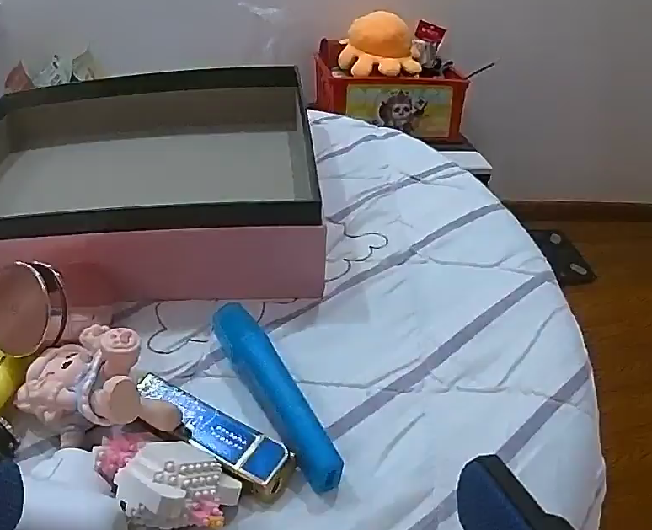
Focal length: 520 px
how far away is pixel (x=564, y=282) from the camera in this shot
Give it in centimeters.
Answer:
Approximately 145.4 centimeters.
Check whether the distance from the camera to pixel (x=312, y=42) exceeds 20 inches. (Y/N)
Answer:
Y
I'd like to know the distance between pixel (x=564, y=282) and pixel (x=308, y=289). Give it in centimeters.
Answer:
About 138.3 centimeters.
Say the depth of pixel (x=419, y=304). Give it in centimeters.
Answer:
Approximately 28.4 centimeters.
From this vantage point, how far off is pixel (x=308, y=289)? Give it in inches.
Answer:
11.1 inches.
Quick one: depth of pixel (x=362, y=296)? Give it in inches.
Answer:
Looks like 11.3 inches.
